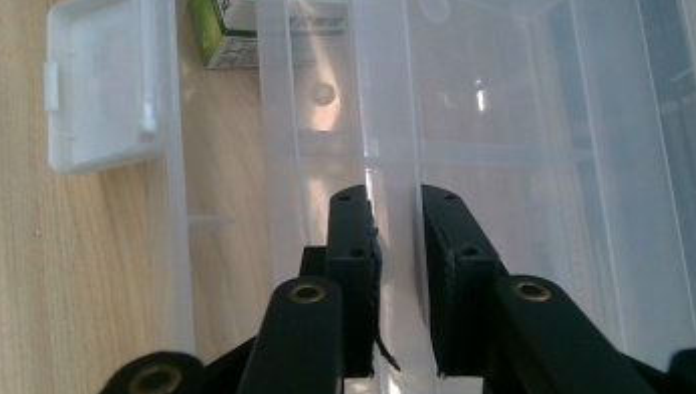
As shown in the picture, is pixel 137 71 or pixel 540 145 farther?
pixel 540 145

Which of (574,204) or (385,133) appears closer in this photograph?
(385,133)

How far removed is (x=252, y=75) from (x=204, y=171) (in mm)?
69

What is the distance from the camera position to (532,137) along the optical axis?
0.603 feet

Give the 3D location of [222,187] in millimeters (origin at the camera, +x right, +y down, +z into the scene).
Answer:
(-71, -5, 249)

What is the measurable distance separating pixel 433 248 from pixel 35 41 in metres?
0.229

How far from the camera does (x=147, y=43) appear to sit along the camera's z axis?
0.143m

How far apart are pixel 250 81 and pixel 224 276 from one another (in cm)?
11.8

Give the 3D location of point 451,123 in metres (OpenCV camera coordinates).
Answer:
(0.040, -0.028, 0.168)

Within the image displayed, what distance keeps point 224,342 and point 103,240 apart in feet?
0.265

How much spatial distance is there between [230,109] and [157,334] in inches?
5.08

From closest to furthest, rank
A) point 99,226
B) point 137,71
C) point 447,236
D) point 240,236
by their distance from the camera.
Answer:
1. point 447,236
2. point 137,71
3. point 99,226
4. point 240,236

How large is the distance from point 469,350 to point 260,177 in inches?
7.98

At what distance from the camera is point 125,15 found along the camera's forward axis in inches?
6.57

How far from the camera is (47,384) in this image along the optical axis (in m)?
0.195

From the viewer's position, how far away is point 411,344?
0.087 m

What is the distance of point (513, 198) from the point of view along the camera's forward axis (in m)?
0.175

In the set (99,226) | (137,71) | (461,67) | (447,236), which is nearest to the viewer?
(447,236)

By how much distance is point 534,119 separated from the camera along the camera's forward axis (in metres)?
0.186

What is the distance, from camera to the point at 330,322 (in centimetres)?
6.2

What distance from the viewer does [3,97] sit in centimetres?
20.3

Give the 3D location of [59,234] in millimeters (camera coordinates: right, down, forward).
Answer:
(-135, 17, 206)
